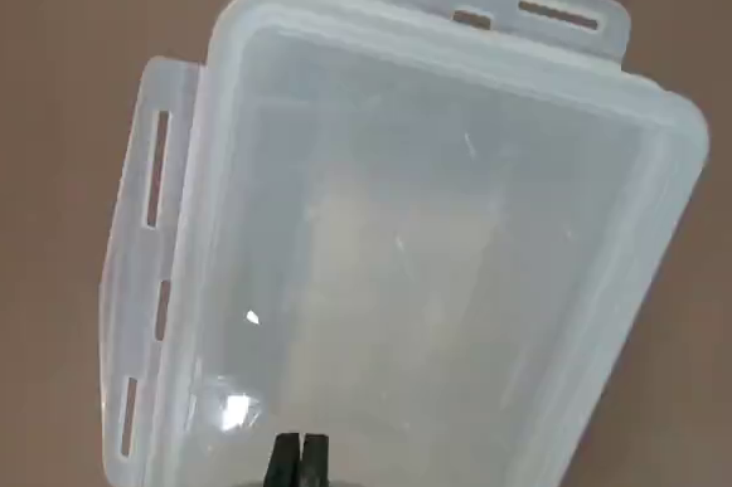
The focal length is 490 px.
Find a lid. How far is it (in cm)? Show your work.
Pixel: (431, 205)
Endpoints: (116, 214), (650, 279)
Size in pixels = sqrt((650 - 116)^2 + (279 - 214)^2) = 538 px
True size ≈ 28.7 cm
Distance from the camera = focal length * true size / size in pixels = 490 * 28.7 / 538 = 26.1 cm
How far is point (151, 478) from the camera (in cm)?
28.2
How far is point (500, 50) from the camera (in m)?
0.17
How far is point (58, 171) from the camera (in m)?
0.27
